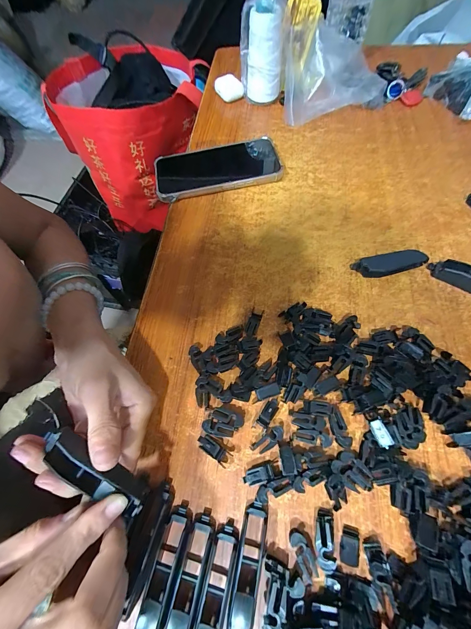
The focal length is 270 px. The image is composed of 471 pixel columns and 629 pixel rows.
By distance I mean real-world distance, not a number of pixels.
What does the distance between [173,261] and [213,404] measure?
16.6 centimetres

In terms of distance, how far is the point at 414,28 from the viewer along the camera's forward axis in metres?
0.88

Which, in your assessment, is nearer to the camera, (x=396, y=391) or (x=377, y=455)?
(x=377, y=455)

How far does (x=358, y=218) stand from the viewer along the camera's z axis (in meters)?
0.33

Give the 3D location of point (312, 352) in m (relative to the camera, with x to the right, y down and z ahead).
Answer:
(0.070, 0.035, 0.242)

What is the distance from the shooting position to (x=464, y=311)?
26.5 cm

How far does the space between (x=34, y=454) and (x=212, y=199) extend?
12.34 inches

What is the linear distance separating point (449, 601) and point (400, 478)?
6.3cm

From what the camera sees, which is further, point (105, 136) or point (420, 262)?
point (105, 136)

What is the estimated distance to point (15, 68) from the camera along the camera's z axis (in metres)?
1.27

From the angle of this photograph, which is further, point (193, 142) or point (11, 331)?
point (193, 142)

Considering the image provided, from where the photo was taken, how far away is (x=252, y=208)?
340mm

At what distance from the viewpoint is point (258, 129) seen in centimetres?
40.9

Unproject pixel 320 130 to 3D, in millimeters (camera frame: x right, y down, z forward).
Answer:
(127, -274, 401)

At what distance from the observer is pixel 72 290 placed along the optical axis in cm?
25.8

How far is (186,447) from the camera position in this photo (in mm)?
222

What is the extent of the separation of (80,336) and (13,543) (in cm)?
13.0

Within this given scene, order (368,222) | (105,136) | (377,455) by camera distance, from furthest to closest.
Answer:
(105,136), (368,222), (377,455)

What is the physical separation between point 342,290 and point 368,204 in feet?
0.45

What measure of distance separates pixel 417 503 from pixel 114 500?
0.662 ft

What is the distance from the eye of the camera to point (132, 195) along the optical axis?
0.62 m

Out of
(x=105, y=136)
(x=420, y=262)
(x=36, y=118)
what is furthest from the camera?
(x=36, y=118)

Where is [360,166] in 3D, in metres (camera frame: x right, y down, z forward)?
(0.170, -0.200, 0.365)
